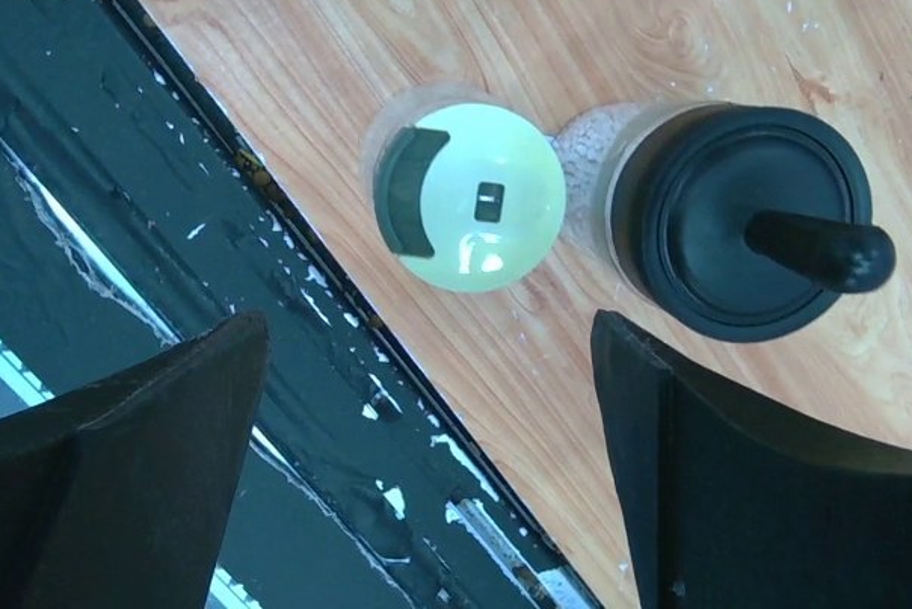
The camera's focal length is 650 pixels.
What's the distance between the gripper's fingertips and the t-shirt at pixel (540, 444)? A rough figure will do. I can't see the t-shirt here.
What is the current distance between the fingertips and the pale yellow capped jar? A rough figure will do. About 33mm from the pale yellow capped jar.
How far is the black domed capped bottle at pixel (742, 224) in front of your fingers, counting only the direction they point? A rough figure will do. Estimated 26mm.
